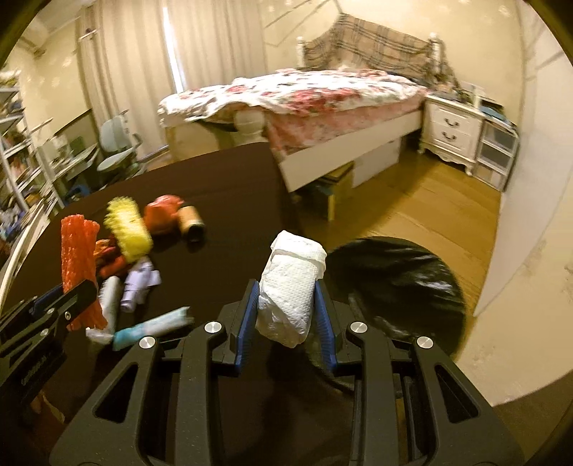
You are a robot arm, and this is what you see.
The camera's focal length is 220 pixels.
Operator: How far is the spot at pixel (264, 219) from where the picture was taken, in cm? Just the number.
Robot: 24.9
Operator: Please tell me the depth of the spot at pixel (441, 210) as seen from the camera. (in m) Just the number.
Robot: 1.075
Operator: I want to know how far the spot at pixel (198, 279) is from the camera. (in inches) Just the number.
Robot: 7.8
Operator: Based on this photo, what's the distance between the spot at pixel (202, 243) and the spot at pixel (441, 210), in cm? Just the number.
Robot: 131.8
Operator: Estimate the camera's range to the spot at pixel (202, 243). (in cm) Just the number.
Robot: 23.4
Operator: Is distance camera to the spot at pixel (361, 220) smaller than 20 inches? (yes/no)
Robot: no
